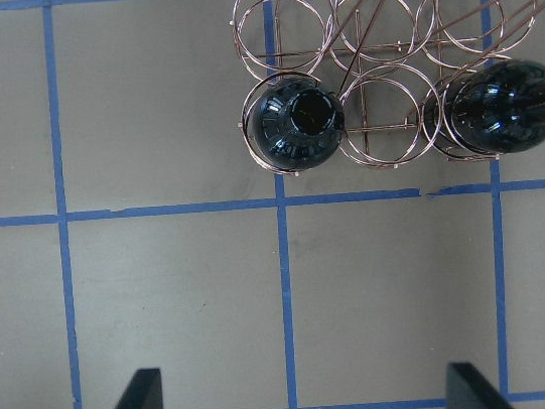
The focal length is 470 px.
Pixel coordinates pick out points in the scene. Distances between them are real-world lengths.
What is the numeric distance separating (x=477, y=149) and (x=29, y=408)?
21.61 inches

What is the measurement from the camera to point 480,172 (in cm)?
51.8

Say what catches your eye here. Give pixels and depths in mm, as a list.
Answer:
- wine basket [375,84]: 515 mm

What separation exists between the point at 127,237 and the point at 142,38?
22.1 cm

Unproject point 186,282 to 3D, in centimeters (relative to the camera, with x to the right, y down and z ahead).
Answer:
(-9.6, 8.8, 52.5)

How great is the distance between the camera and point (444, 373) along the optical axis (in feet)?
1.733

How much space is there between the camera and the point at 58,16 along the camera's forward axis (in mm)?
511

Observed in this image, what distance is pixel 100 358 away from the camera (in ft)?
1.736

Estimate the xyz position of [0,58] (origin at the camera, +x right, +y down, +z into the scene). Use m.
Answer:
(-0.303, -0.162, 0.513)

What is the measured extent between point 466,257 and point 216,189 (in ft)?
0.953

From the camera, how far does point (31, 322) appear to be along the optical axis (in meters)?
0.527

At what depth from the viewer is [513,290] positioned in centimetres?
52.3

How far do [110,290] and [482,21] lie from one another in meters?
0.510

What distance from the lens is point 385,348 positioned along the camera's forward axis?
1.730 feet

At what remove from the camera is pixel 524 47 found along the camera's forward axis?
51.2 cm
